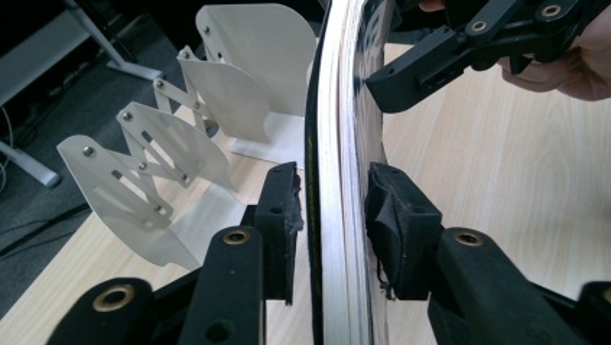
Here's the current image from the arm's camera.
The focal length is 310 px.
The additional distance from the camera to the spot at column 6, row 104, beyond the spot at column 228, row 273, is 1.689 m.
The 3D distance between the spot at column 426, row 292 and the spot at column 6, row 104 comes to 2.422 m.
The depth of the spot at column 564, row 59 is 0.176 m.
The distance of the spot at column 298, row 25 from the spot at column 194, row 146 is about 0.170 m.
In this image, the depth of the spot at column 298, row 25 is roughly 0.333 m.
